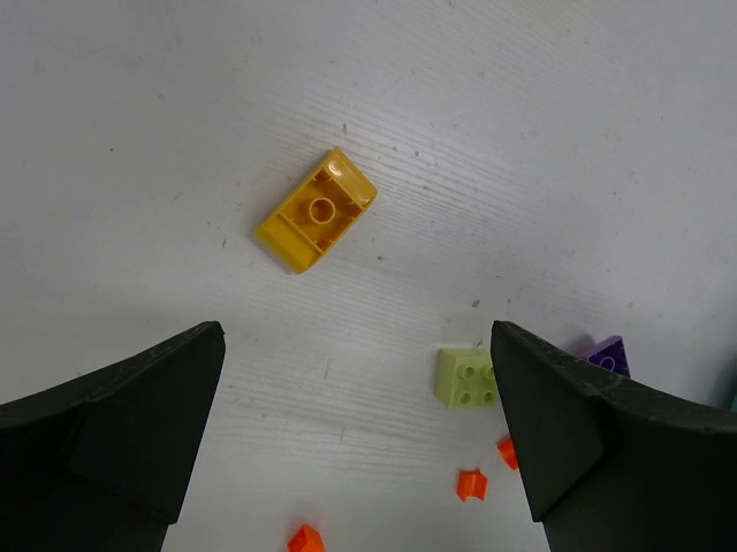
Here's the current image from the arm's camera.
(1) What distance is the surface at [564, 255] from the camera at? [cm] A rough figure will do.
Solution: 30
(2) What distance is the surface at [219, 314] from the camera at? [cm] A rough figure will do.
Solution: 23
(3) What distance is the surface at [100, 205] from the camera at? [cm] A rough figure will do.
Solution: 21
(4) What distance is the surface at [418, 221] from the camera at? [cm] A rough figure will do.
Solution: 26
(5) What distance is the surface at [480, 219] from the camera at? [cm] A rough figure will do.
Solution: 27
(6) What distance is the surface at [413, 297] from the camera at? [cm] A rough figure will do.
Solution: 27
